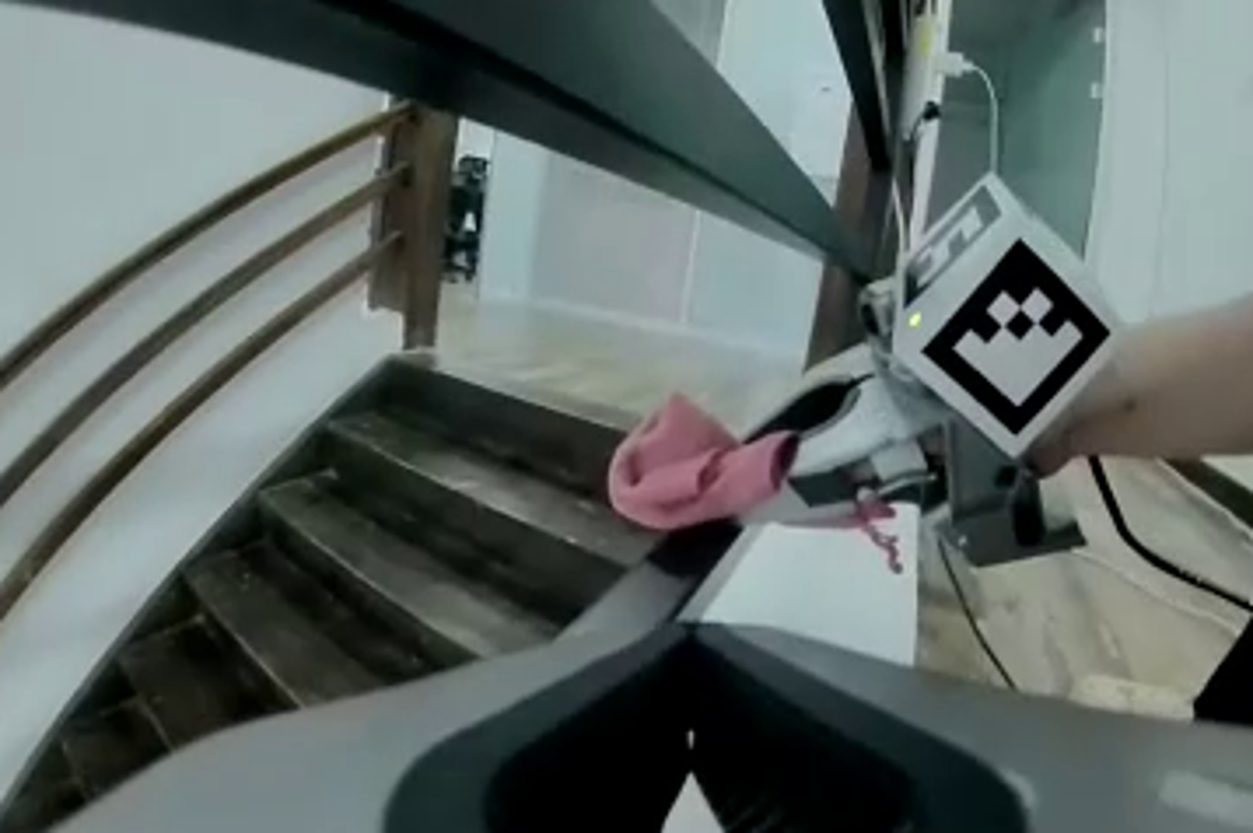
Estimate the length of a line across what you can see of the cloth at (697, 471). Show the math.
Actual span ≈ 5.1 cm
Edge pixels: (678, 527), (716, 421)
Apparent span = √((716 - 678)² + (527 - 421)²) = 113 px
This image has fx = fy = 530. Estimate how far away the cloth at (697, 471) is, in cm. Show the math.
Depth = focal length × actual span / apparent span = 530 × 5.1 / 113 = 23.9 cm
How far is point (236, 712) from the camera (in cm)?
71.9
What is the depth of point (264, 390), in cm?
108.8
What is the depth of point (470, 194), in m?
3.821
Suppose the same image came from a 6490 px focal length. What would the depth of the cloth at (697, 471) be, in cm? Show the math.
Depth = focal length × actual span / apparent span = 6490 × 5.1 / 113 = 292.9 cm
